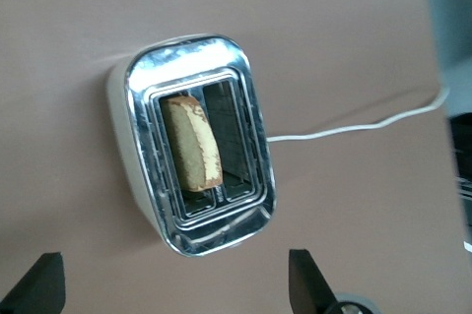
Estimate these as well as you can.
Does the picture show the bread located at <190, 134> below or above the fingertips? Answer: above
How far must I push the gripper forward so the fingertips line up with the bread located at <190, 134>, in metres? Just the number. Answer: 0.233
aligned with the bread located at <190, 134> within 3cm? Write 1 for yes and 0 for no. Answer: 1
